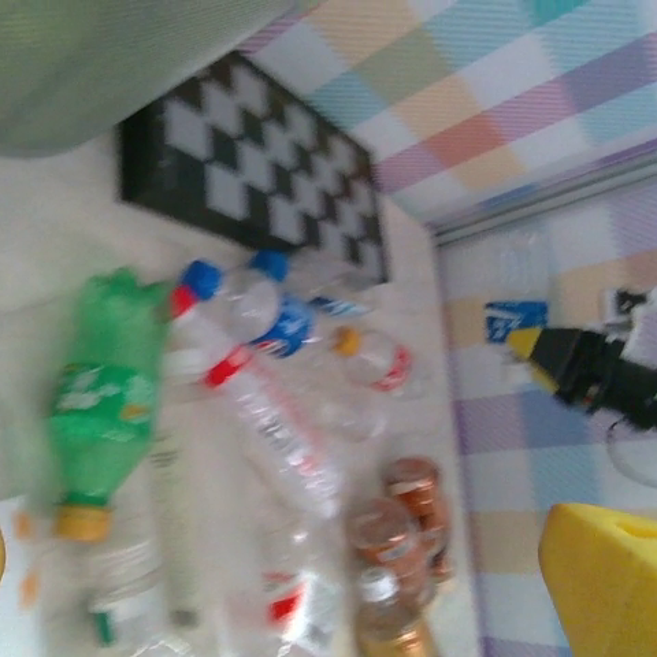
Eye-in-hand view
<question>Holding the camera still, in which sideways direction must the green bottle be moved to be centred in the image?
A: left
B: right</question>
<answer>B: right</answer>
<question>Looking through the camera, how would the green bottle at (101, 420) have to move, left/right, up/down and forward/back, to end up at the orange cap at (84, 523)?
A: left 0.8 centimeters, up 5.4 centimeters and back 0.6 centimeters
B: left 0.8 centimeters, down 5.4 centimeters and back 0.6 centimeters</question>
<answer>B: left 0.8 centimeters, down 5.4 centimeters and back 0.6 centimeters</answer>
